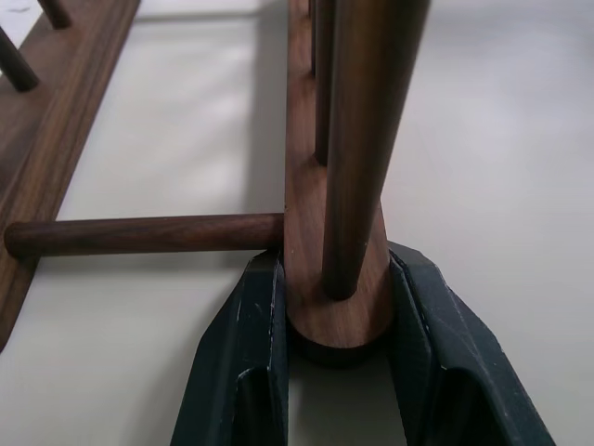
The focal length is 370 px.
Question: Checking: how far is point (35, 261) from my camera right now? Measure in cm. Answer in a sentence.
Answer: Relative to the camera, point (35, 261) sits at a depth of 10.8 centimeters.

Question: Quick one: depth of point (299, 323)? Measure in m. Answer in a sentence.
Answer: The camera is separated from point (299, 323) by 0.076 meters.

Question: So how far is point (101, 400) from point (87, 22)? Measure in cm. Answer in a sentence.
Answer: The vector from point (101, 400) to point (87, 22) has a length of 16.6 centimeters.

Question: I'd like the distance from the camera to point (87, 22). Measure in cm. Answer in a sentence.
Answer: Relative to the camera, point (87, 22) sits at a depth of 16.7 centimeters.

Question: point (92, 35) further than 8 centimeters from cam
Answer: Yes

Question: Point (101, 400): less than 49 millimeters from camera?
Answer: No

